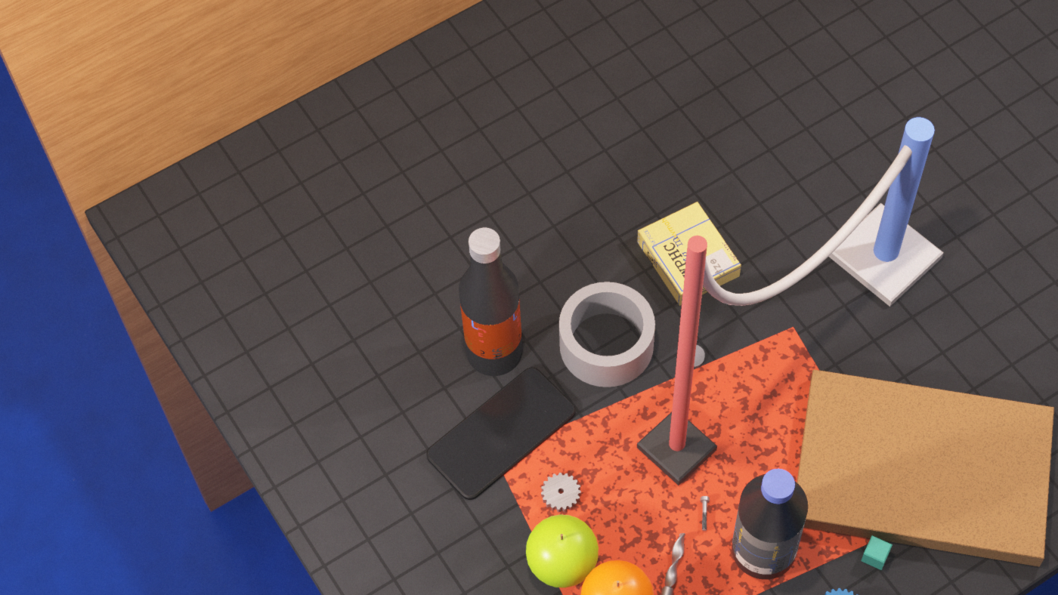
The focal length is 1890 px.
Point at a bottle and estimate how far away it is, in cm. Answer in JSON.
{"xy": [490, 307], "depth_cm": 187.8}
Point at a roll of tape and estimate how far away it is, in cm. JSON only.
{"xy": [609, 303], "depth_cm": 201.8}
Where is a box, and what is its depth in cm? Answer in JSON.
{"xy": [926, 467], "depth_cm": 191.6}
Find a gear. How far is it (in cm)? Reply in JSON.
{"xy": [558, 486], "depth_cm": 193.2}
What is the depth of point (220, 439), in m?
2.71
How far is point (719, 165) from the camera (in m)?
2.12
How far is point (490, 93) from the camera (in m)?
2.18
